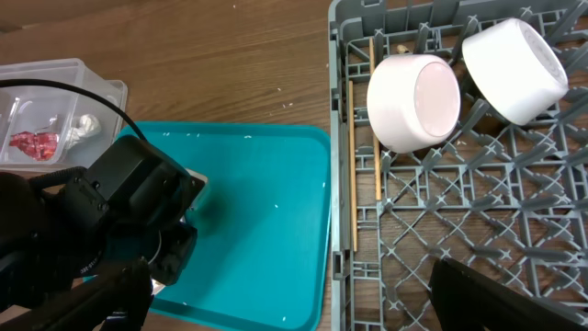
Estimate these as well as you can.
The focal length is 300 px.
Depth-wise, along the approach, the white cup seen at (513, 64) lies in front of the fingers by 23.5 centimeters.
Seen from the wrist camera, the white cup seen at (513, 64) is offset from the fingertips by 21.7 centimeters to the right.
Judging by the wrist camera, the tool tip reaches alignment with the large teal tray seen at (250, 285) by moving down.
The large teal tray lies ahead of the gripper tips, along the gripper axis, by 24.6 centimeters.
In the photo, the large teal tray is found to the left of the gripper.
Seen from the hand camera, aiming at the white cup seen at (513, 64) calls for a shift up.
